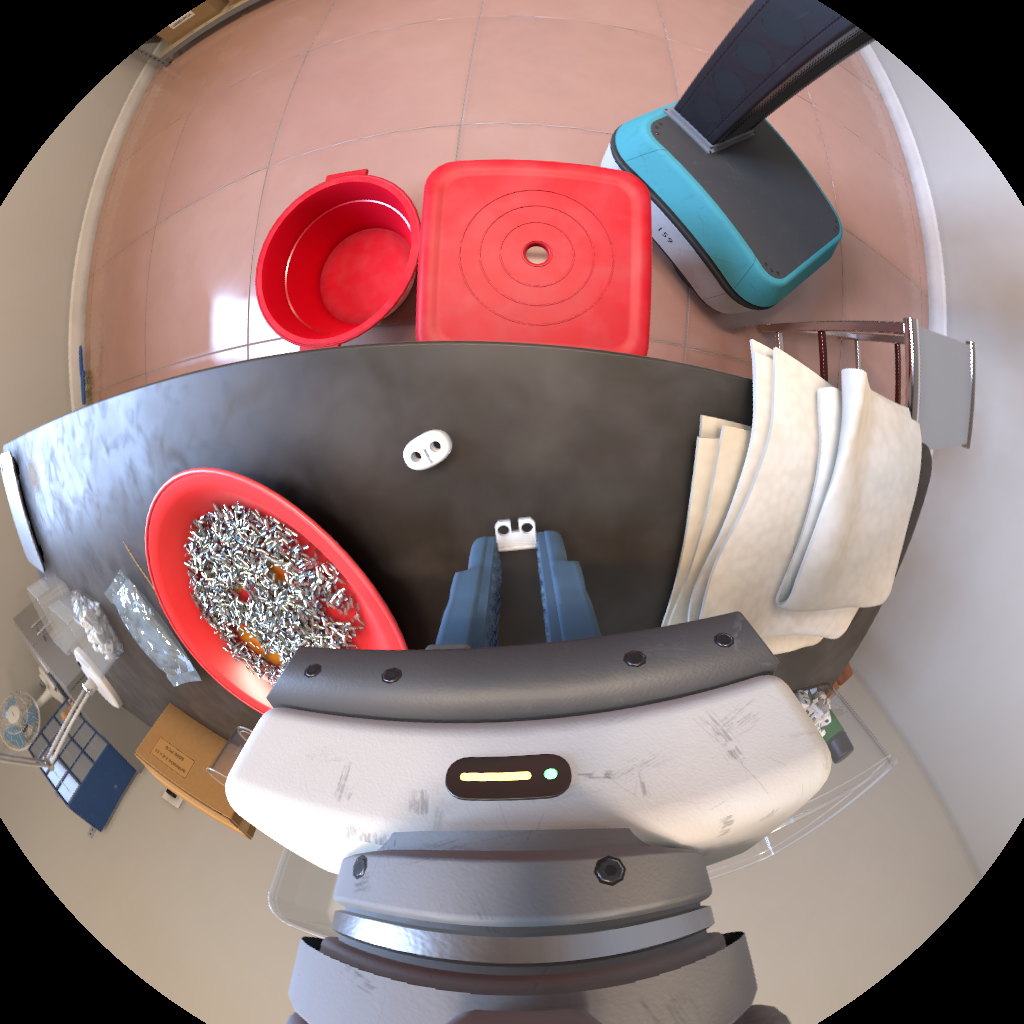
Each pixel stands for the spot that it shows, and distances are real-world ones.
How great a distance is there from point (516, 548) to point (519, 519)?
0.51 inches

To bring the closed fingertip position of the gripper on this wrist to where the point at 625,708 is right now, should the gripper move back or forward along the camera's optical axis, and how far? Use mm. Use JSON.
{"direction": "back", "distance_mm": 106}

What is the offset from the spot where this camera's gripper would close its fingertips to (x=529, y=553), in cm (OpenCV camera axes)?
(0.6, 0.2, 1.9)

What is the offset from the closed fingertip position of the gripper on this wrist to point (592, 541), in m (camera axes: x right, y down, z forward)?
(0.038, -0.004, 0.015)

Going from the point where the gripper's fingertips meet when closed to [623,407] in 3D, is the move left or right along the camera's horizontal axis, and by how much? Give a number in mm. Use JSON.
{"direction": "right", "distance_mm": 47}

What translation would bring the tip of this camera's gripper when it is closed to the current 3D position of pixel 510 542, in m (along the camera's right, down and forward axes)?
(-0.004, -0.005, -0.006)

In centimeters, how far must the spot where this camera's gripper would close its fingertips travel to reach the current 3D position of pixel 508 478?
3.5

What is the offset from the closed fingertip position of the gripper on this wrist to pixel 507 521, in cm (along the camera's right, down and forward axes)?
(-0.5, -1.5, -0.9)

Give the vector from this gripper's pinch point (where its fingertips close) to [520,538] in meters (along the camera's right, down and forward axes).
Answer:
(0.001, -0.007, -0.007)

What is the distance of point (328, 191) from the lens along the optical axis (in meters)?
0.47

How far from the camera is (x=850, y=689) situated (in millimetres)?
967

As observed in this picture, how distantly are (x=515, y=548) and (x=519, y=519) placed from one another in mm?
13

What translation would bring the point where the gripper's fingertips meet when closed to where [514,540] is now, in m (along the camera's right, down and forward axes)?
(-0.002, -0.006, -0.006)

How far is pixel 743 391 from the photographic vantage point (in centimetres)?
14.5

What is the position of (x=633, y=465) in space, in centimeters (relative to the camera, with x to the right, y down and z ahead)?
(5.7, -2.2, 16.2)

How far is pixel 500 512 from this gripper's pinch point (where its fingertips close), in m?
0.02

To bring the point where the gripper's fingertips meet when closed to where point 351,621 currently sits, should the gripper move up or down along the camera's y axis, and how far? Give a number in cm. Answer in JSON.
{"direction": "down", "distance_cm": 4.9}

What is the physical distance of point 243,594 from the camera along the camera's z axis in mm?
197

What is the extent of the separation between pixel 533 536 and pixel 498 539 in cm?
1.5

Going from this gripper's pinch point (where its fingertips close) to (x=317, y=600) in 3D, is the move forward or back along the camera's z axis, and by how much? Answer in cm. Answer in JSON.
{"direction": "forward", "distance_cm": 2.1}
